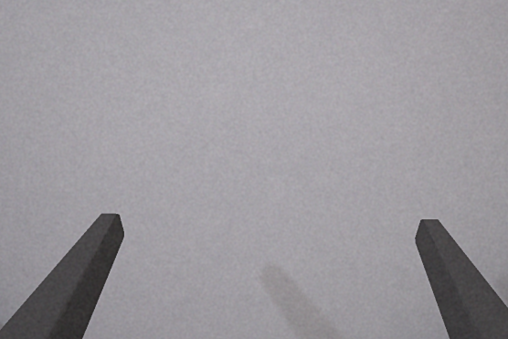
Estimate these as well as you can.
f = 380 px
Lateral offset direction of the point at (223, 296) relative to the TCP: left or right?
Left.
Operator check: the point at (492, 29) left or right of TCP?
Right.
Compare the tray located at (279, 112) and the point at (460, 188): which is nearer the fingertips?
The tray located at (279, 112).
